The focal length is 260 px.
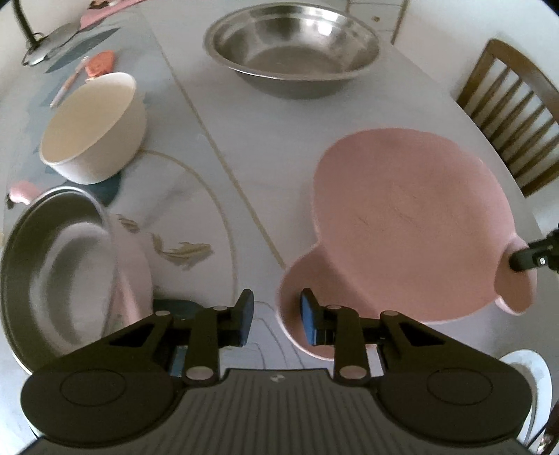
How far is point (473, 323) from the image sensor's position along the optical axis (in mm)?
170

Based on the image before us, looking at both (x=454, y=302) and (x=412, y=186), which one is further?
(x=412, y=186)

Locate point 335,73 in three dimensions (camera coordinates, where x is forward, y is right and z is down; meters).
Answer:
(0.261, 0.069, -0.188)

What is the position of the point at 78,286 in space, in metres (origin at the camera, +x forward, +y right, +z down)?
(0.160, -0.158, 0.042)

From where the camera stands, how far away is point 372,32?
21.6 centimetres

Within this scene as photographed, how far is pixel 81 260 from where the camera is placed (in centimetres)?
16.0

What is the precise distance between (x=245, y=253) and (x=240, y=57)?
0.232 metres

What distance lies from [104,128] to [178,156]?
3.84 inches

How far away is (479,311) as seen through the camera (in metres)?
0.173

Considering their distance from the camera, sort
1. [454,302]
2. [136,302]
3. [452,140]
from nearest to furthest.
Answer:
[136,302], [454,302], [452,140]

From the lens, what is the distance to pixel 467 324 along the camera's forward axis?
0.557 ft

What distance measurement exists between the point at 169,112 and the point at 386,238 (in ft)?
0.794

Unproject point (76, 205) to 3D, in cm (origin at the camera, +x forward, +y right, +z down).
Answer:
(13.9, -13.6, -1.9)

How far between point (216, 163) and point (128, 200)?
0.087 metres

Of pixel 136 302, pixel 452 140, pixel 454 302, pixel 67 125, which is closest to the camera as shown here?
pixel 136 302

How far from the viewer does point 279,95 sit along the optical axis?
0.774 feet

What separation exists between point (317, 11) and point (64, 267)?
38.6cm

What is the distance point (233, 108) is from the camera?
240 mm

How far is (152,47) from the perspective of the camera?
0.294 m

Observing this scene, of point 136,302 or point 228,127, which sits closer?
point 136,302

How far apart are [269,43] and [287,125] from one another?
0.492 ft

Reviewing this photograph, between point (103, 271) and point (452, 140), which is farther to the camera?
point (452, 140)

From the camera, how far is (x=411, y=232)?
18.9 cm
